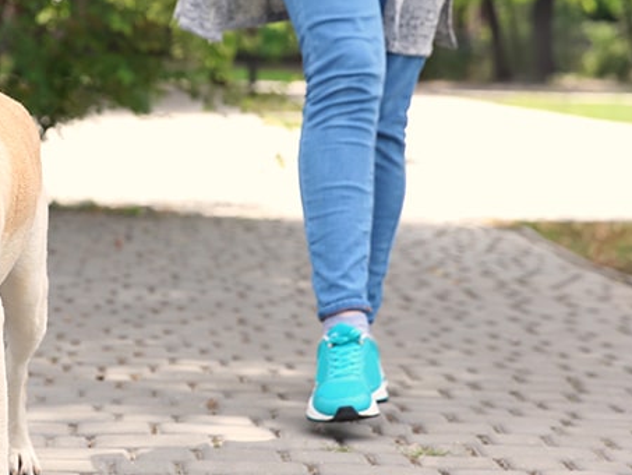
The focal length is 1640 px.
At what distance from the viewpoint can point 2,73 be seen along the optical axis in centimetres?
1079

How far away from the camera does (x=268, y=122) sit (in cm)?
1079

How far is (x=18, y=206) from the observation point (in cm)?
385

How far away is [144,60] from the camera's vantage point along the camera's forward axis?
10.7 meters

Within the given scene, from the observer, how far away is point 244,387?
5818 millimetres

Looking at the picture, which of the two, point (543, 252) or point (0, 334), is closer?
point (0, 334)

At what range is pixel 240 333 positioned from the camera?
702cm

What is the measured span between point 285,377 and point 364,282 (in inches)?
43.9

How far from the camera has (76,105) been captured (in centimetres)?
1073

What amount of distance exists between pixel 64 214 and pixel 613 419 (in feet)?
21.1

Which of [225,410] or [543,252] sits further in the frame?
[543,252]

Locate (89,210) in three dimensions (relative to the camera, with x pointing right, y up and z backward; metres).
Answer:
(-1.62, 0.19, -11.69)

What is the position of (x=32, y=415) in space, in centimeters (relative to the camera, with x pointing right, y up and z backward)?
(-91, -57, -524)

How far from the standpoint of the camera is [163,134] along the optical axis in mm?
20518

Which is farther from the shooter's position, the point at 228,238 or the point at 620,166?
the point at 620,166

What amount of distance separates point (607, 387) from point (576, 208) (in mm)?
7159

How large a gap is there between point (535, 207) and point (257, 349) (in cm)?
690

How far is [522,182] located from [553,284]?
6556mm

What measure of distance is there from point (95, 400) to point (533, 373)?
5.79 feet

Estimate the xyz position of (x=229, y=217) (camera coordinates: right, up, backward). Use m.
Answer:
(-0.61, 0.14, -11.68)

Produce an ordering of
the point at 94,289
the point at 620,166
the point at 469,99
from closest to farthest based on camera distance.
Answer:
the point at 94,289 < the point at 620,166 < the point at 469,99

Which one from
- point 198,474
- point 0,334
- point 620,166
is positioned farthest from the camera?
point 620,166

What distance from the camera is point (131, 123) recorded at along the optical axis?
23.5 m
